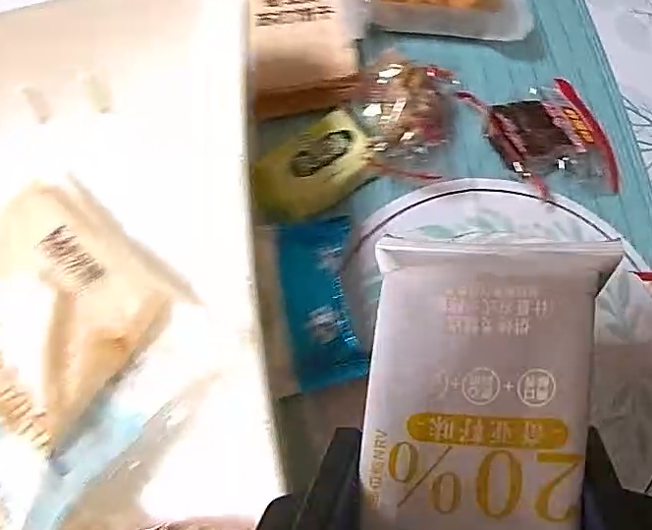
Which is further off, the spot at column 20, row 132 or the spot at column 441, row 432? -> The spot at column 20, row 132.
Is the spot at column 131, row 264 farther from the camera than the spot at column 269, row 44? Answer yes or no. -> No.
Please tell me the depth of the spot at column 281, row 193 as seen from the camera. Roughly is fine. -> 12 inches.
